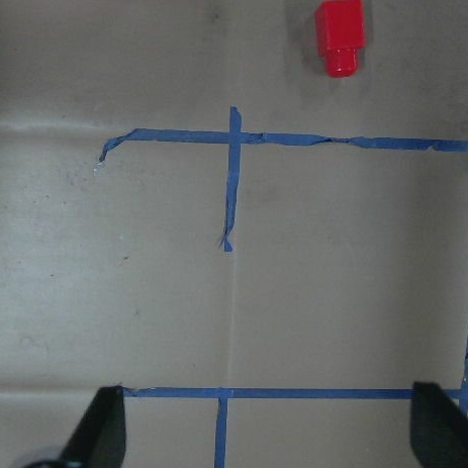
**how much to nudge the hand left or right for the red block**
right: 7.5cm

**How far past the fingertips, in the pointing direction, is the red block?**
23.5cm

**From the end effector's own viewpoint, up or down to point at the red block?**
up

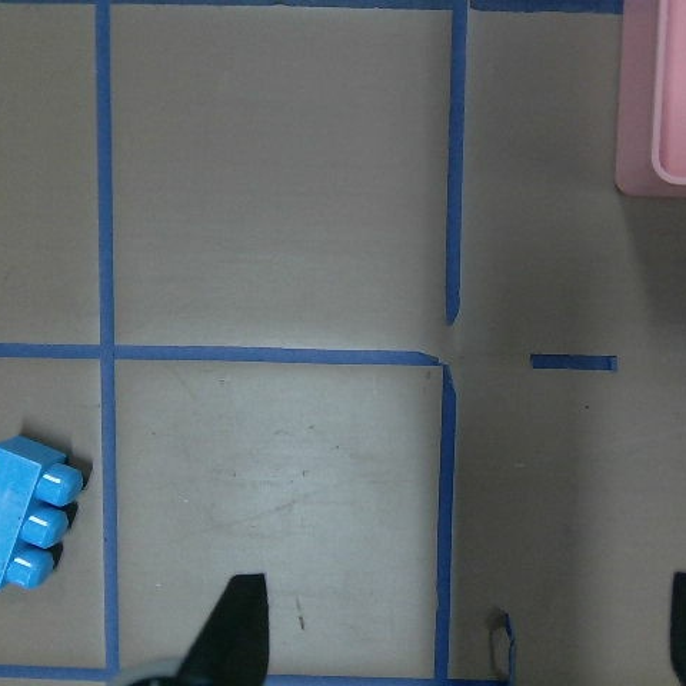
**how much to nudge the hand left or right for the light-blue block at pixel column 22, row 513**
left: 28.4cm

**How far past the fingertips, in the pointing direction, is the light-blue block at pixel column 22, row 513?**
27.4cm

